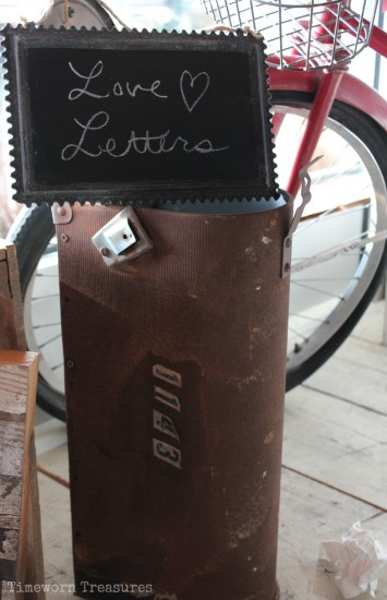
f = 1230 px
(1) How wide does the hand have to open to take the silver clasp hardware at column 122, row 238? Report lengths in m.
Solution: Approx. 0.063 m.
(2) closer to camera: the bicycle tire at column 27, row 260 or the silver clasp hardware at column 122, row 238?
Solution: The silver clasp hardware.
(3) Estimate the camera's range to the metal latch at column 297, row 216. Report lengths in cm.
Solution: Approx. 174.1 cm.
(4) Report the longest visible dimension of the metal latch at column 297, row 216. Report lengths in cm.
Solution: Approx. 17.9 cm.
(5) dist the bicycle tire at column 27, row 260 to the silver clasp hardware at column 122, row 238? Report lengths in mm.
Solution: Approx. 471 mm.
